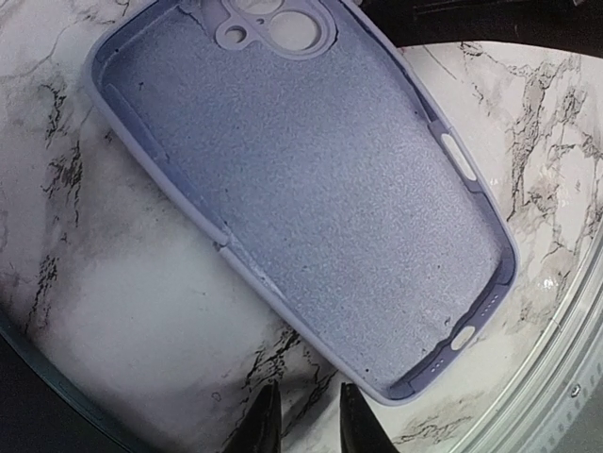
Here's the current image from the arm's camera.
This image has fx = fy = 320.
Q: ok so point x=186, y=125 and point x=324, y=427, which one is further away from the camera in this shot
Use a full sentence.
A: For point x=186, y=125 versus point x=324, y=427, the deeper object is point x=324, y=427.
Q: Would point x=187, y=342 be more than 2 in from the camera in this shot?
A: Yes.
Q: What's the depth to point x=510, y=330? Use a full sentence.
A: Point x=510, y=330 appears at a camera distance of 4.7 in.
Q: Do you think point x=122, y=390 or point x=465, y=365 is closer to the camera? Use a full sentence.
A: Out of point x=122, y=390 and point x=465, y=365, closest to the camera is point x=122, y=390.
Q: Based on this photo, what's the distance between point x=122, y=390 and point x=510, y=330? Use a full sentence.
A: Point x=510, y=330 lies at a distance from point x=122, y=390 of about 6.1 in.
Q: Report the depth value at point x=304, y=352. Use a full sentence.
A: The scene depth at point x=304, y=352 is 3.8 in.
